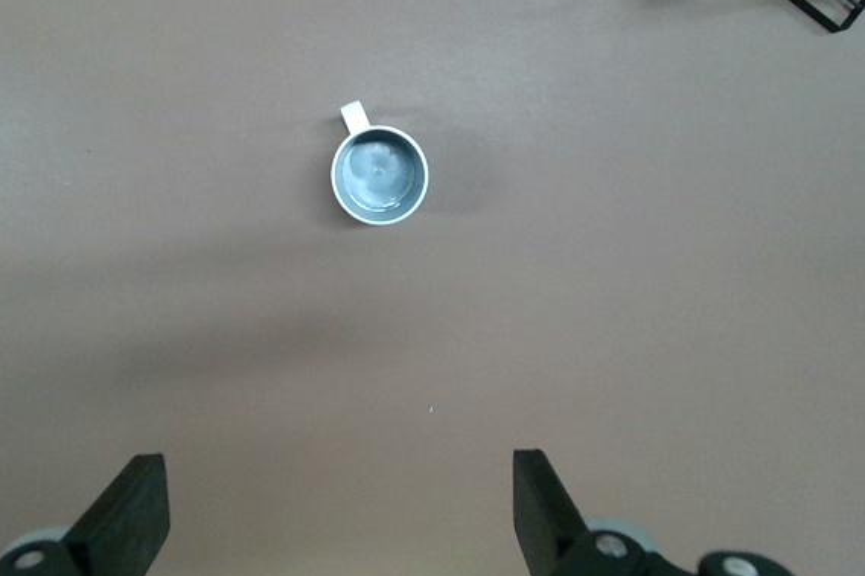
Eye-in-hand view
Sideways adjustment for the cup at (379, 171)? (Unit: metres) right by 0.013 m
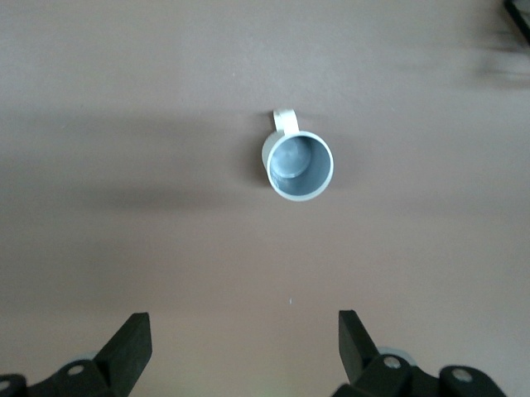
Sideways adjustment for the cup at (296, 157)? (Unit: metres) right by 0.058 m
